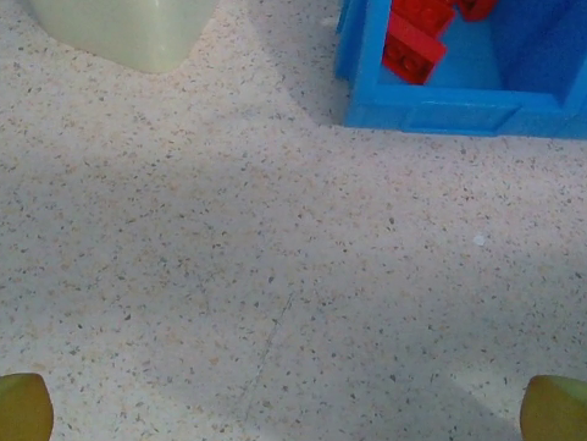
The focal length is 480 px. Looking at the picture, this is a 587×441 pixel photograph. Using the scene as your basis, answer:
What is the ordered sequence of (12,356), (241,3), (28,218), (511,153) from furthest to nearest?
(241,3) → (511,153) → (28,218) → (12,356)

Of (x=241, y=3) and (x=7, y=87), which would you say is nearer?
(x=7, y=87)

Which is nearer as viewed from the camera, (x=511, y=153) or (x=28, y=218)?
(x=28, y=218)

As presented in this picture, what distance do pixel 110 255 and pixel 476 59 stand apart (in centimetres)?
32.4

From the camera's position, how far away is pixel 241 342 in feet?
0.950

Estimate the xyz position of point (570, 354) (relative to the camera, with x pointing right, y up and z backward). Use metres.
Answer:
(0.181, -0.088, -0.313)

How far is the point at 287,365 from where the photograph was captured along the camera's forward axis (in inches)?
11.33

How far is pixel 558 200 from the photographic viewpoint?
0.358 metres

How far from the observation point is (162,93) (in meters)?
0.352

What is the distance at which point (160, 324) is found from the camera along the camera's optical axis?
287mm

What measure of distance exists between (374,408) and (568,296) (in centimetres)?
15.9

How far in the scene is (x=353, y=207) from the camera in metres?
0.335

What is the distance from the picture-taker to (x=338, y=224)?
0.328 metres

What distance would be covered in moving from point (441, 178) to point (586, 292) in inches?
4.93

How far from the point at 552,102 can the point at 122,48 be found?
297 mm

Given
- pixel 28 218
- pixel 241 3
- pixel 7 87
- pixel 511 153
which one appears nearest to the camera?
pixel 28 218

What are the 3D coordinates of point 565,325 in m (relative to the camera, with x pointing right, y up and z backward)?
(0.182, -0.070, -0.321)

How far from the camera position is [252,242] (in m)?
0.315

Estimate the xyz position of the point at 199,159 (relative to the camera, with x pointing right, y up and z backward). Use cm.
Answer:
(-6.7, 4.3, -33.4)

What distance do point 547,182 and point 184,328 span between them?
0.933ft

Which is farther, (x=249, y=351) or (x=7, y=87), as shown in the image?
(x=7, y=87)

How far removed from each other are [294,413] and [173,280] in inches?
4.32

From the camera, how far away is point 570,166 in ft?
1.217
